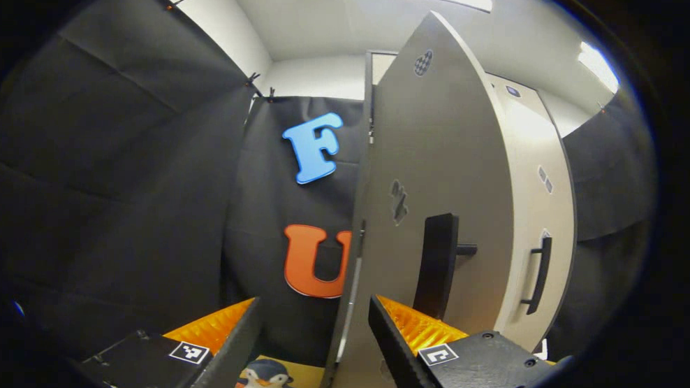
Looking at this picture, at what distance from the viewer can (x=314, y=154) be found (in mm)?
917

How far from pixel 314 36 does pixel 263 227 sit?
5.936ft

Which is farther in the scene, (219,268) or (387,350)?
(219,268)

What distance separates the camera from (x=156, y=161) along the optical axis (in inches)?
17.53

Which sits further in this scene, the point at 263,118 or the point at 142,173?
the point at 263,118

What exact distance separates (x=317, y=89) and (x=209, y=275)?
63.42 inches

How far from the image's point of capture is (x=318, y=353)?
0.655m

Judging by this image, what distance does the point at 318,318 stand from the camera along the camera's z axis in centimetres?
70.3

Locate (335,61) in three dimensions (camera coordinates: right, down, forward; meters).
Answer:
(-0.052, -1.342, 1.674)

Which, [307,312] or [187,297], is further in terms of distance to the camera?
[307,312]

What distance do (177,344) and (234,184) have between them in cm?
84.2

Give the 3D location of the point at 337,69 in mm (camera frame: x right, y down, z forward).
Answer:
(-35, -1212, 1643)

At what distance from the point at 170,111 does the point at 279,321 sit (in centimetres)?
89.9

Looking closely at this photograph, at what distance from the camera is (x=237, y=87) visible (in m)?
0.785

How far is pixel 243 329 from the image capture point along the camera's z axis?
91 millimetres

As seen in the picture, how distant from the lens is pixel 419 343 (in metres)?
0.080

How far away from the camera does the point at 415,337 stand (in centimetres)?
8.7

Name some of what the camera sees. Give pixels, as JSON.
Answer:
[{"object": "toy penguin", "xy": [265, 384]}]
